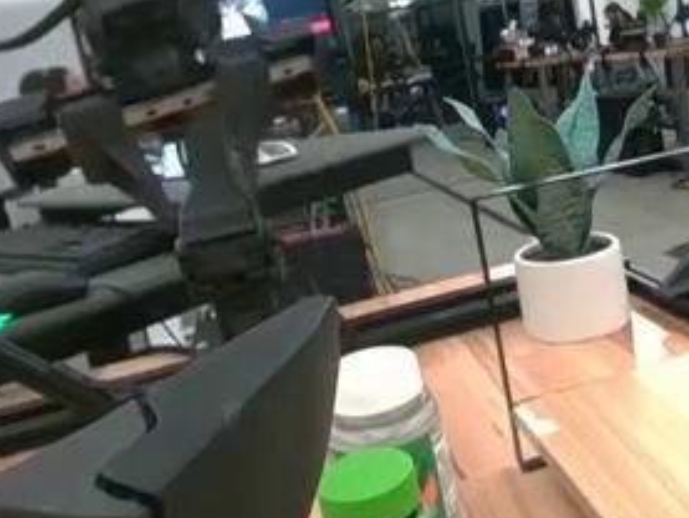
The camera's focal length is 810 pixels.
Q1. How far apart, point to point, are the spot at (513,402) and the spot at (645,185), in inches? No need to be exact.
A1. About 149 in, straight-line.

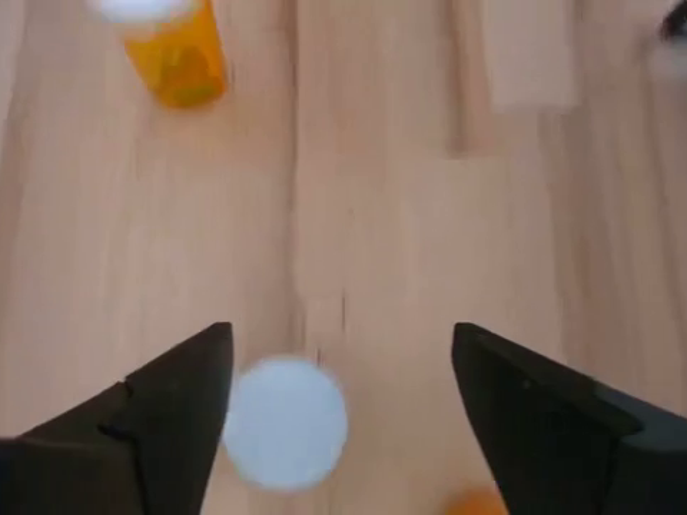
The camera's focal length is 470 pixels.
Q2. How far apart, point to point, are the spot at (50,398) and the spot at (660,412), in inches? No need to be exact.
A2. About 8 in, straight-line.

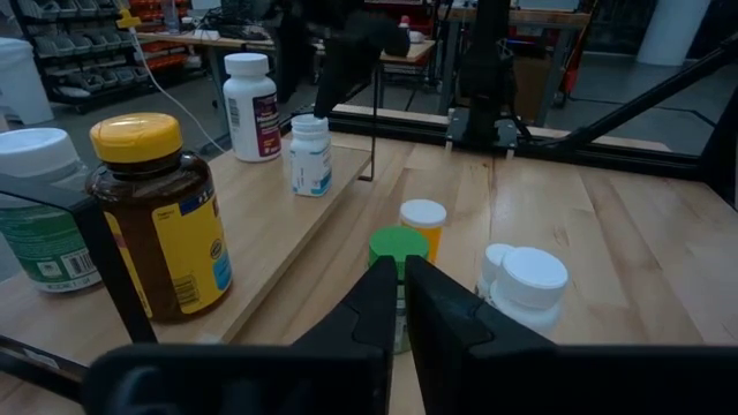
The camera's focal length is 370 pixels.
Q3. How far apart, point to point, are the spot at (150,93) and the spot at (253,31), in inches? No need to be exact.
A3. About 82 in, straight-line.

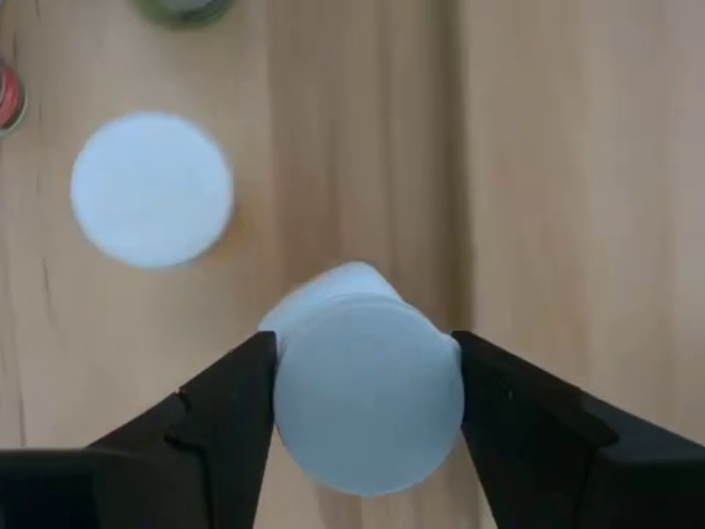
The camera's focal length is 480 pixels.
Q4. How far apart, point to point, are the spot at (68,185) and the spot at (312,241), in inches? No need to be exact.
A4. About 4 in, straight-line.

